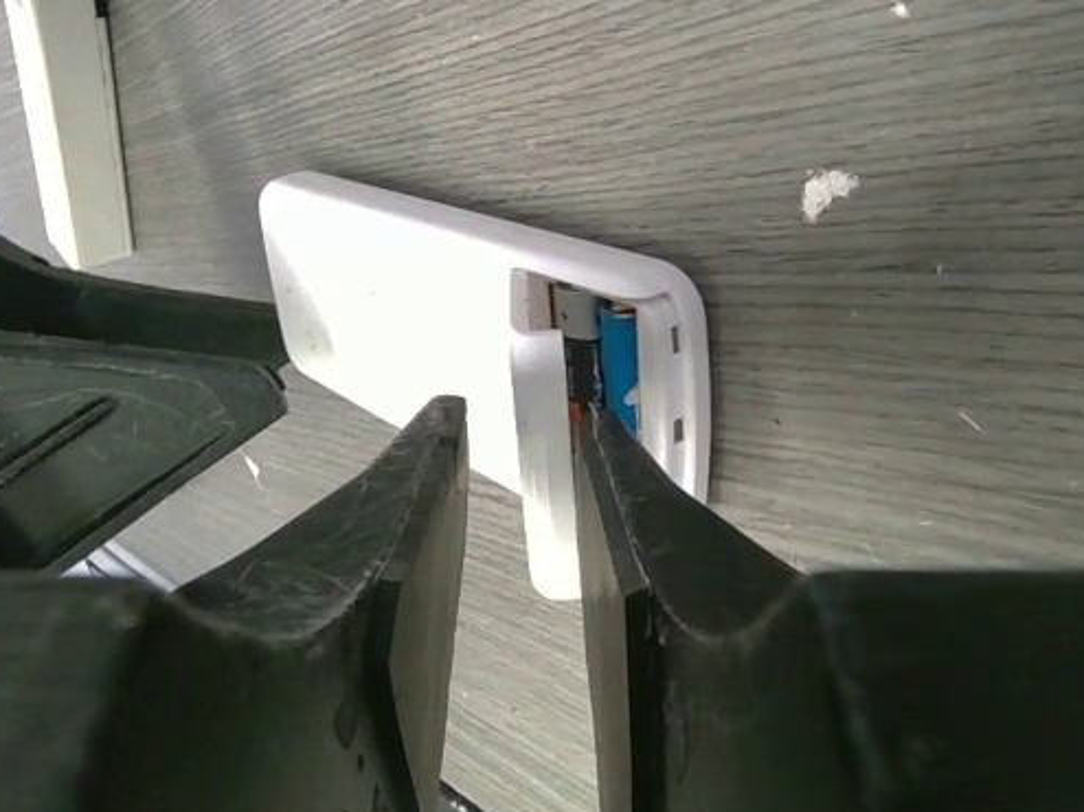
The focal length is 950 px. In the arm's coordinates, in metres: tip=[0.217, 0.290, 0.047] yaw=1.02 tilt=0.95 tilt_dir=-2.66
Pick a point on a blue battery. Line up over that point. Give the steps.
Blue battery: pixel (613, 317)
Where the gripper would land: (608, 387)
Error right in the picture ≈ -0.002 m
Error up in the picture ≈ 0.011 m
Picture right, in the arm's axes = (cos(yaw), sin(yaw)) = (cos(1.02), sin(1.02)) = (0.523, 0.852)
Picture up, in the arm's axes = (-sin(yaw), cos(yaw)) = (-0.852, 0.523)
Move = error right * picture right + error up * picture up = -0.002 * (0.523, 0.852) + 0.011 * (-0.852, 0.523) = (-0.010, 0.004) m
New position = tip + move = (0.217, 0.290) + (-0.010, 0.004) = (0.207, 0.294) m
Length of the move = sqrt((-0.010)^2 + 0.004^2) = 0.011 m
Lined up before moving (within 0.02 m)? 0.011 < 0.02, so yes
